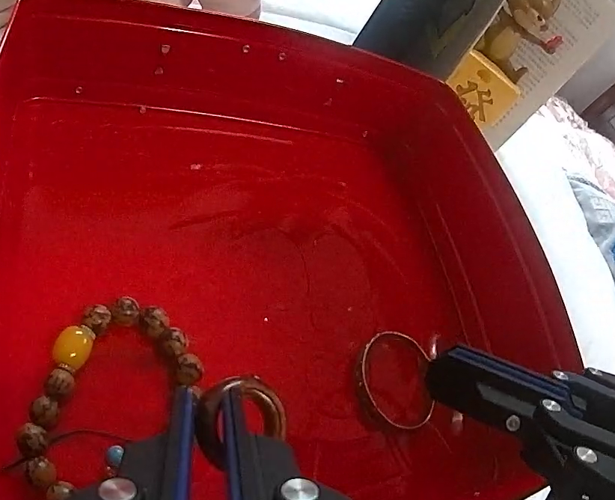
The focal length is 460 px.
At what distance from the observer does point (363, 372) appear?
0.203 meters

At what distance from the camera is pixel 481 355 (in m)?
0.162

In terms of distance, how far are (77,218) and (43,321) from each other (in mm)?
51

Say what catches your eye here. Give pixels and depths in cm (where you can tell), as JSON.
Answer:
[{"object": "beaded bracelet", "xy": [122, 377]}, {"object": "red tray", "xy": [131, 114], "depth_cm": 22.7}, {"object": "brown ring", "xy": [265, 400]}]

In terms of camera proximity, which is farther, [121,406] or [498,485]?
[498,485]

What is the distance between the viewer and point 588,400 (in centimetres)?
14.4

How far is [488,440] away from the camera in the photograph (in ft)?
0.741

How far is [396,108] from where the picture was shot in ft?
0.938

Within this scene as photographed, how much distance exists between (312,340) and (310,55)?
0.149 meters

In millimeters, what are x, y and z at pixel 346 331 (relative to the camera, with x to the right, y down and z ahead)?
(19, 38, 217)

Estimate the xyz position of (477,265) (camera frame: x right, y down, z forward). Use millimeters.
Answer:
(100, 7, 256)

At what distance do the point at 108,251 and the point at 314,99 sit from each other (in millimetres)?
151

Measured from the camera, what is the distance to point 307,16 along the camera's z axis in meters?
0.396

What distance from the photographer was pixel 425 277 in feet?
0.880

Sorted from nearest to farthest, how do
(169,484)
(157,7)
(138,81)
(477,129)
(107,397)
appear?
(169,484) → (107,397) → (157,7) → (138,81) → (477,129)

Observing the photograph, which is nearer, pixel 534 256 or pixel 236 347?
pixel 236 347

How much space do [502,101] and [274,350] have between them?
27.7 centimetres

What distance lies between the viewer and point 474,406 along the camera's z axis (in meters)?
0.143
